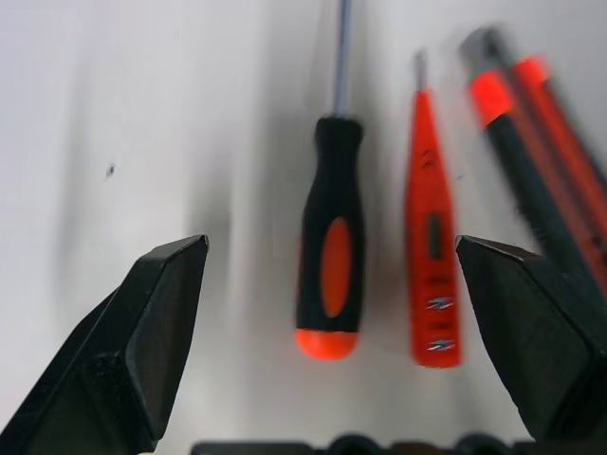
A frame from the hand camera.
| the slim orange screwdriver at pixel 430,257 / the black-and-orange screwdriver at pixel 330,261 distance | 0.034 m |
| point 164,308 camera distance | 0.072 m |
| estimated depth of the slim orange screwdriver at pixel 430,257 | 0.126 m |
| viewer distance to the black-and-orange screwdriver at pixel 330,261 | 0.123 m |
| measured depth of point 186,81 | 0.137 m |
| point 64,123 z distance from camera | 0.132 m |
| point 143,381 z distance from camera | 0.063 m |
